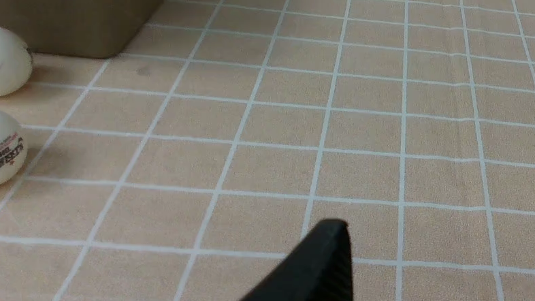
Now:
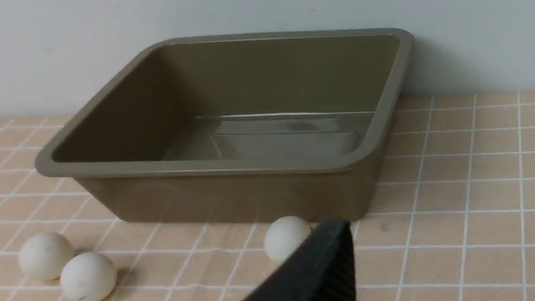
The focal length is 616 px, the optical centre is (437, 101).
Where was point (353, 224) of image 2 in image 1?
[99, 62]
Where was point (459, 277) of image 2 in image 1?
[235, 134]
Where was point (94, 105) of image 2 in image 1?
out of view
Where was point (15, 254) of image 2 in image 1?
out of view
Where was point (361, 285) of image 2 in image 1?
[91, 130]
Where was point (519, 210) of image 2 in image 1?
[332, 73]
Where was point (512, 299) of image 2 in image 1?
[300, 162]
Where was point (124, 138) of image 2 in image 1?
out of view
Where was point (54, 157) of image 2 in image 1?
out of view
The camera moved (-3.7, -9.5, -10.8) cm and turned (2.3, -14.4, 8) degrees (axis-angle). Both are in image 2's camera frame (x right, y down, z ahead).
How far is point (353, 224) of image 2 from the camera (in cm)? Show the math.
Match in image 1: (99, 62)
Lens distortion: small
With the camera's turn undone = (99, 62) rotated by (-2.3, 14.4, -8) degrees = (279, 122)
Disparity in y = 122 - 224 = -102 px
Pixels from centre = 122 - 101 = 21 px
Depth = (focal length * move down - pixels from centre * move ahead) / disparity = (616 * (-9.5) - 21 * (-10.8)) / (-102) = (-5852 - (-226.8)) / (-102) = -5625.2 / (-102) = 55.1 cm
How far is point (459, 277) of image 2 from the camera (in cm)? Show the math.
Match in image 1: (235, 134)
Lens distortion: small
With the camera's turn undone = (235, 134) rotated by (-2.3, 14.4, -8) degrees = (404, 173)
Disparity in y = 173 - 277 = -104 px
Pixels from centre = 173 - 101 = 72 px
Depth = (focal length * move down - pixels from centre * move ahead) / disparity = (616 * (-9.5) - 72 * (-10.8)) / (-104) = (-5852 - (-777.6)) / (-104) = -5074.4 / (-104) = 48.8 cm
